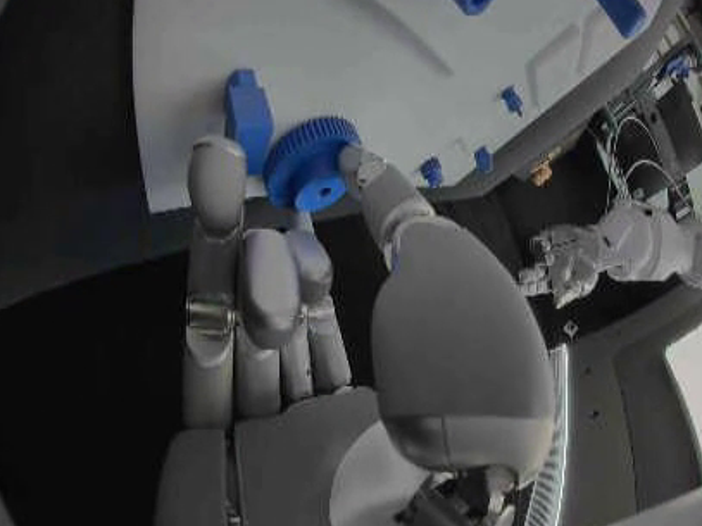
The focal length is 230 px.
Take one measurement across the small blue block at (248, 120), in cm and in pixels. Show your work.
True span ≈ 3.1 cm
Endpoints: (245, 69), (253, 174)
Apparent span = √((253 - 245)² + (174 - 69)²) = 105 px
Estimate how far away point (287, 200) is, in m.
0.137
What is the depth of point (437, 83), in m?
0.121
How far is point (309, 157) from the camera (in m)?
0.115
